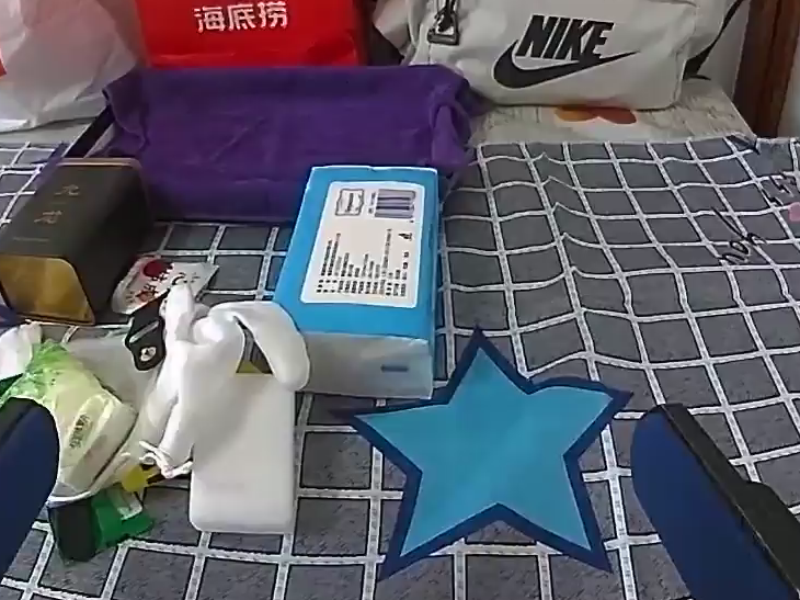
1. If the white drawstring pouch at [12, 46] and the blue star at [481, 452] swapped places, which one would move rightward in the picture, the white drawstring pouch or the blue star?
The white drawstring pouch
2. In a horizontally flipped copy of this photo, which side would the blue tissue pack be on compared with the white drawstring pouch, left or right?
Left
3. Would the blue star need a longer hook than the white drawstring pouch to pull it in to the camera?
No
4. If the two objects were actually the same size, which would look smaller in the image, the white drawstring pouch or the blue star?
The white drawstring pouch
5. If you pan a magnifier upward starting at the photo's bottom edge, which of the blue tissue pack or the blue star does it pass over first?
The blue star
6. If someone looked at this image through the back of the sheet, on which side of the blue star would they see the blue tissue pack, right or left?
Right
